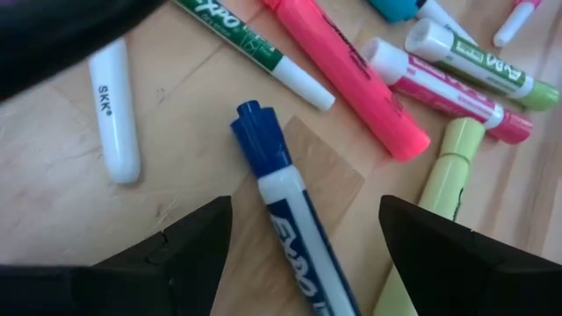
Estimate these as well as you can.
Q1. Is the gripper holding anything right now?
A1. No, its fingers are open and don't appear to be holding anything.

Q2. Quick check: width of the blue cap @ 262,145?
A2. 1.6 centimetres

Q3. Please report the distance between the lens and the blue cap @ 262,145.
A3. 10.0 centimetres

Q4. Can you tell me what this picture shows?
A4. Several colourful markers lie scattered on a wooden surface, with dark gripper fingers reaching in from the edge of the view.

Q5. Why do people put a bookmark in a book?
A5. To keep their place

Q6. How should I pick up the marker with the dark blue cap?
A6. Grip it gently across the middle of its barrel rather than by the cap, which could pull off.

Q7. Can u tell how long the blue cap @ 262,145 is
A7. 2.7 centimetres

